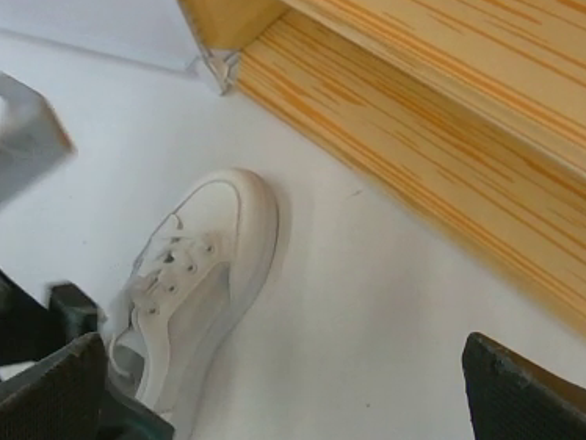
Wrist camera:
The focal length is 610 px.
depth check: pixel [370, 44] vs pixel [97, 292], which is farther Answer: pixel [97, 292]
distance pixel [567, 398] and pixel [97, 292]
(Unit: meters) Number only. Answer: 0.429
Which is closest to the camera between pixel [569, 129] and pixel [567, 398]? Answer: pixel [567, 398]
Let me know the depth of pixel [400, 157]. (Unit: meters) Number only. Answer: 0.445
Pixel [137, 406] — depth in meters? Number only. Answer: 0.256
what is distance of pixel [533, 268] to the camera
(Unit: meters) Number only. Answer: 0.378
